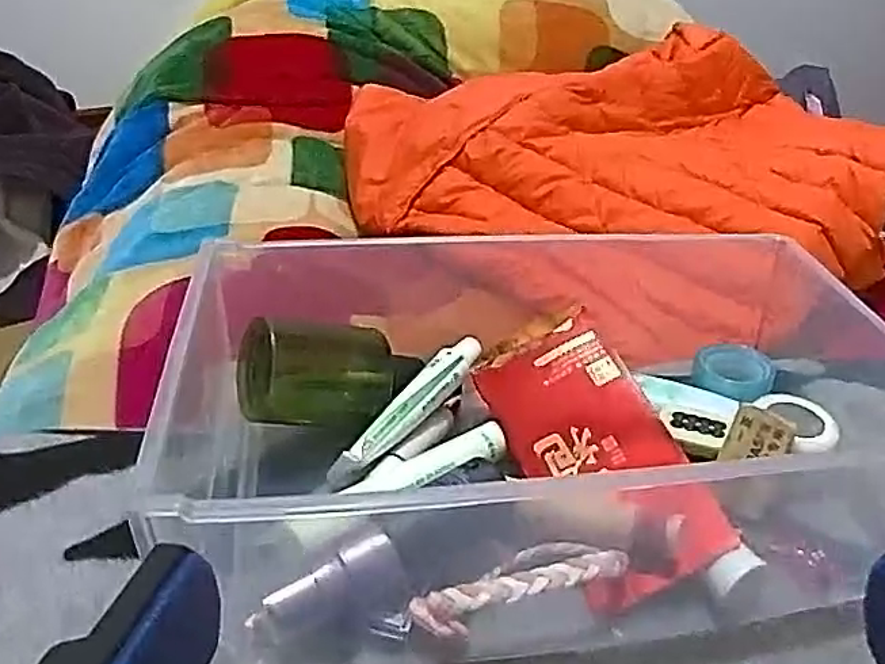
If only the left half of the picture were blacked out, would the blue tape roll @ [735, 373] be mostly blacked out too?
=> no
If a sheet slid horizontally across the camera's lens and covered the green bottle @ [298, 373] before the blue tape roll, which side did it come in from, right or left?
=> left
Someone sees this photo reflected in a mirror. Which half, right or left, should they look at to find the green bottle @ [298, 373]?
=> right
